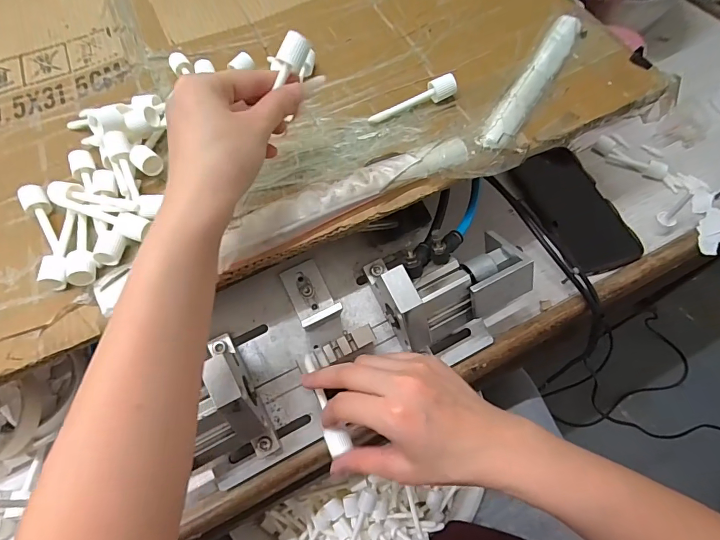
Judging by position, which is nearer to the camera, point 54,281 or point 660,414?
point 54,281

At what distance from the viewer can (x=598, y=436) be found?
114.0 centimetres

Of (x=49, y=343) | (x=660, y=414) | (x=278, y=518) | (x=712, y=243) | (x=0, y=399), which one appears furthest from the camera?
(x=660, y=414)

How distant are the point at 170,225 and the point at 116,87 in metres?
0.292

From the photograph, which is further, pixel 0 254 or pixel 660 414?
pixel 660 414

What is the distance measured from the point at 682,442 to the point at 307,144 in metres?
1.219

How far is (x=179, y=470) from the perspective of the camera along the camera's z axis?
225mm

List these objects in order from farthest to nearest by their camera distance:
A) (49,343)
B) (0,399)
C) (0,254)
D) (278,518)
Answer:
(278,518) → (0,399) → (0,254) → (49,343)

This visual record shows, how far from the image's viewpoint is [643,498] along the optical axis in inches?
10.47

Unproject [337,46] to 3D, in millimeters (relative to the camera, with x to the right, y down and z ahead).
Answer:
(-23, -229, 425)

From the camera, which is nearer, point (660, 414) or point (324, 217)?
point (324, 217)

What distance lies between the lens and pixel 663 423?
110.0 centimetres

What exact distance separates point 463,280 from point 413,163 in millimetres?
104

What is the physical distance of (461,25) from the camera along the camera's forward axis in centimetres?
42.6

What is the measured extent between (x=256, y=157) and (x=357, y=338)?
0.581 feet

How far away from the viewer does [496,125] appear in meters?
0.342

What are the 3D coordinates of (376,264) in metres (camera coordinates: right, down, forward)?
(0.015, -0.006, 0.392)

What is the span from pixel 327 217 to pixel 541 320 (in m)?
0.246

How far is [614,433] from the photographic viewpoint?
1124 mm

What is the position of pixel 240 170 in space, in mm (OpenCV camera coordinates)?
(-70, -58, 243)

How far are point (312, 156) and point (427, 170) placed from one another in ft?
0.339

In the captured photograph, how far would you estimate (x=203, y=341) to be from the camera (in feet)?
0.803

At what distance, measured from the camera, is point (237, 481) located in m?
0.361
